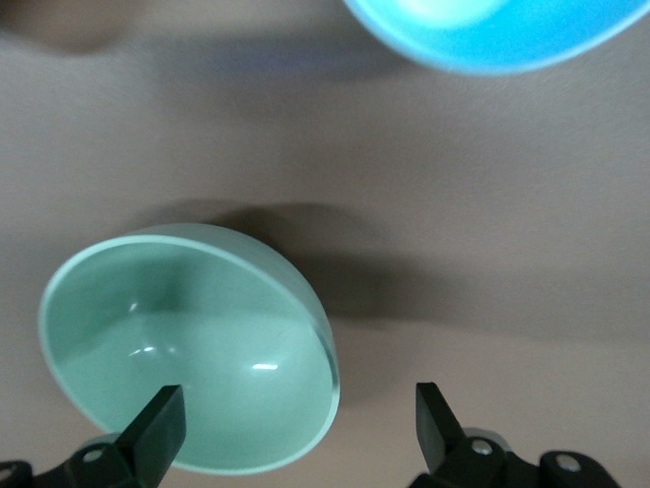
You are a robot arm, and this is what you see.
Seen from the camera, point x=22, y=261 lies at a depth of 237 millimeters.
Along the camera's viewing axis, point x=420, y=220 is 185 millimeters out.
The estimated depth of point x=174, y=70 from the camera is 173 millimeters.
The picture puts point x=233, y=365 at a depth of 225 millimeters.
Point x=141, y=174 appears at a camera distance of 198 millimeters.
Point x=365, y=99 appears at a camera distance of 166 millimeters.
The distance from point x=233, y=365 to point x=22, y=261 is 145 millimeters.
